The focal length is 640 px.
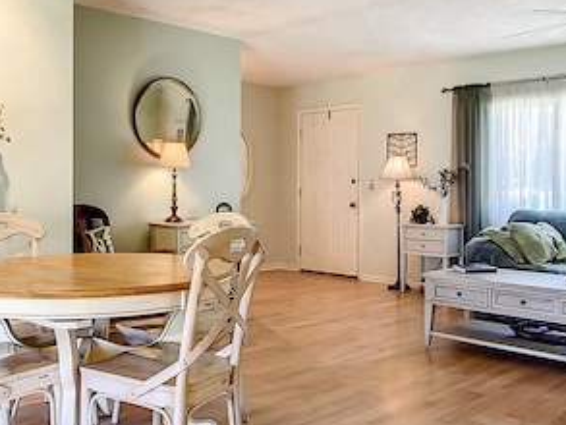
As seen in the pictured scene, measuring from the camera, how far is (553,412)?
3325 mm

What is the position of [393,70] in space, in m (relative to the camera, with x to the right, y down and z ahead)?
(1.25, -1.65, 7.48)

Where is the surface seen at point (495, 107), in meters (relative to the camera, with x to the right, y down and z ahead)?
(2.15, -1.08, 6.71)

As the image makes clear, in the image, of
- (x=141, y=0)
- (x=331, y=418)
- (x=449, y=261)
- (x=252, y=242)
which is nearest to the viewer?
(x=252, y=242)

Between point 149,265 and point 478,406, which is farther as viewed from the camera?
point 478,406

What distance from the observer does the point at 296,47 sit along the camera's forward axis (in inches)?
246

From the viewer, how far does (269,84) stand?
27.3 feet

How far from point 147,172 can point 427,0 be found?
257 centimetres

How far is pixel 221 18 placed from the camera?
5.20 metres

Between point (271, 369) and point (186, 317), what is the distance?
1.94 metres

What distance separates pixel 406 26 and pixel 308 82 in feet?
9.46

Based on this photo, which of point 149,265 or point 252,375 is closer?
point 149,265

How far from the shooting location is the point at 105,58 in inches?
195

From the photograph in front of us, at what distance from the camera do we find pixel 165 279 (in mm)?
2348

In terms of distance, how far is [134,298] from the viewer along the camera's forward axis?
212cm

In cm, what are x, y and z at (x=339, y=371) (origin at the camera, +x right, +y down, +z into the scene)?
(33, 95, 394)

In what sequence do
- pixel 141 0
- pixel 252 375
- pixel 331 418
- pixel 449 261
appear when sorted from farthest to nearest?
pixel 449 261
pixel 141 0
pixel 252 375
pixel 331 418

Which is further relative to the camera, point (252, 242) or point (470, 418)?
point (470, 418)

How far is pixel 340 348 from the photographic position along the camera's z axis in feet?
14.8

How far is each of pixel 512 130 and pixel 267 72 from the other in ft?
9.08

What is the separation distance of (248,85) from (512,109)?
3.27m

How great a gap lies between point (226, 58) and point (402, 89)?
2.43m

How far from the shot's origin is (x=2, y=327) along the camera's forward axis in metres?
2.65
